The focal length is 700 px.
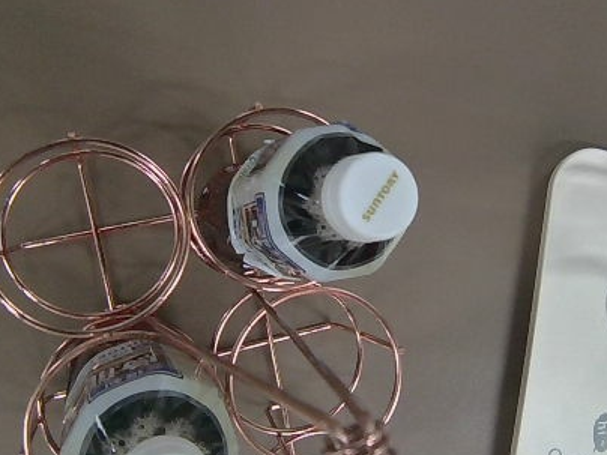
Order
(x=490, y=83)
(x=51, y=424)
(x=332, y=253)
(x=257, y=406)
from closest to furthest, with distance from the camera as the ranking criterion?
(x=332, y=253), (x=51, y=424), (x=257, y=406), (x=490, y=83)

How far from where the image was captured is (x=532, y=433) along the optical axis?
488 millimetres

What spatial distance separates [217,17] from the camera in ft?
1.44

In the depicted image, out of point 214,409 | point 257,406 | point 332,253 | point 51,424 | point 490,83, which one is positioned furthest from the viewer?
point 490,83

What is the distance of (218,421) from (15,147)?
217 millimetres

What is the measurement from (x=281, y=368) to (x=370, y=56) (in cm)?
21.3

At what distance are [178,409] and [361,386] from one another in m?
0.20

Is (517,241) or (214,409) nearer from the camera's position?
(214,409)

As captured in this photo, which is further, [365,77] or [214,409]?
[365,77]

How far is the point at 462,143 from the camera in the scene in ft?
1.57

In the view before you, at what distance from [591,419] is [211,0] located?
0.39m

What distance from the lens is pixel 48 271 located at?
416 mm

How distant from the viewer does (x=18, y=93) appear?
41.3 centimetres

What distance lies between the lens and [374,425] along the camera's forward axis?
0.19 m

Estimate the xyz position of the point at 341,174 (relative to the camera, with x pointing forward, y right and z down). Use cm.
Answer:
(23.0, 1.3, -1.7)

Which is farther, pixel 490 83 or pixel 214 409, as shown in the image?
pixel 490 83

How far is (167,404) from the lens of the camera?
0.924ft

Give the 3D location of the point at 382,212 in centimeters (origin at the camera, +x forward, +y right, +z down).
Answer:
(23.2, 2.6, -0.5)

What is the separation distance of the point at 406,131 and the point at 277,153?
209 millimetres

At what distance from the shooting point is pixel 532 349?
1.584 feet

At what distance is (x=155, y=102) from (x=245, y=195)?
0.15 meters

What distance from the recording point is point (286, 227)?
26.8 centimetres

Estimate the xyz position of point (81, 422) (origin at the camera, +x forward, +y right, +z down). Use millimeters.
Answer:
(286, -88, 78)
